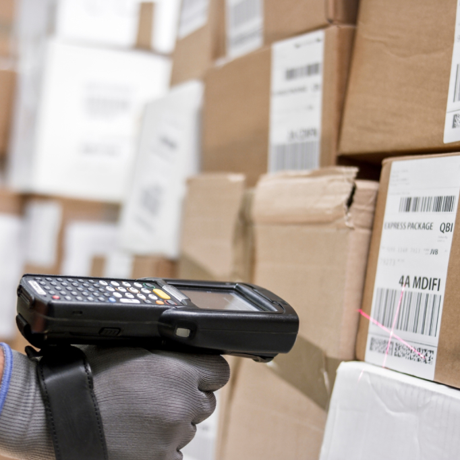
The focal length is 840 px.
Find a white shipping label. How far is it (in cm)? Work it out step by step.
Pixel: (413, 265)
Edge pixels: (398, 369), (429, 160)
Apparent size = √((429 − 398)² + (369 − 160)²) = 211 px
Real size ≈ 16.8 cm
Distance from the camera = focal length × real size / apparent size = 840 × 16.8 / 211 = 66.9 cm
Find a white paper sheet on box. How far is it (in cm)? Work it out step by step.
Pixel: (162, 173)
Edge pixels: (143, 254), (185, 83)
Apparent size = √((185 − 143)² + (254 − 83)²) = 176 px
Real size ≈ 22.3 cm
Distance from the camera = focal length × real size / apparent size = 840 × 22.3 / 176 = 106.4 cm
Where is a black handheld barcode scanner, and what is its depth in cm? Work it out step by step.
Pixel: (156, 314)
Edge pixels: (17, 306), (297, 324)
Apparent size = √((297 − 17)² + (324 − 306)²) = 281 px
Real size ≈ 20.8 cm
Distance from the camera = focal length × real size / apparent size = 840 × 20.8 / 281 = 62.2 cm
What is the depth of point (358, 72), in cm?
74.6
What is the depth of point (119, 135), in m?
1.39
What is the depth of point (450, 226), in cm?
64.4
